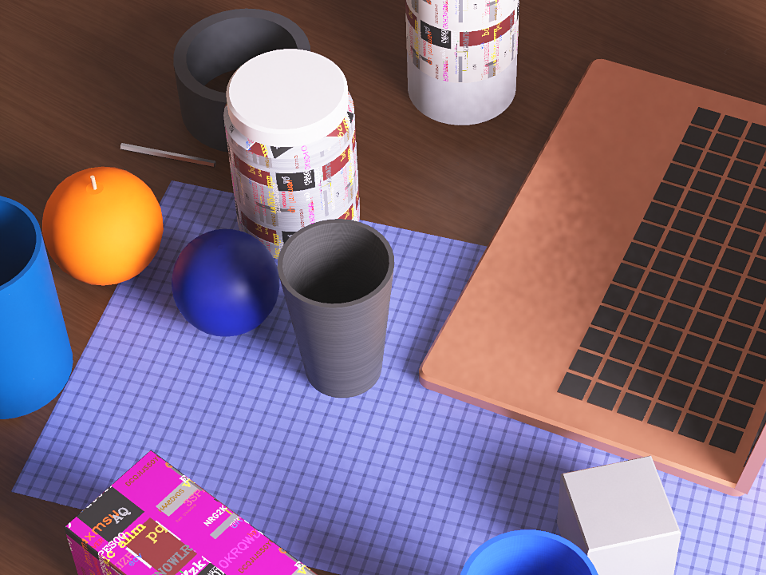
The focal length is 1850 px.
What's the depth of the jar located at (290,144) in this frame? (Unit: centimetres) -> approx. 111.3 cm
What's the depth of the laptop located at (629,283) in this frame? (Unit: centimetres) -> approx. 116.0 cm
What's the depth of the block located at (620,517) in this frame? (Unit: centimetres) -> approx. 100.4 cm
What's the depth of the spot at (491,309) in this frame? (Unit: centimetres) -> approx. 115.2 cm
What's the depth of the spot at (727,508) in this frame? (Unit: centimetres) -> approx. 106.7 cm
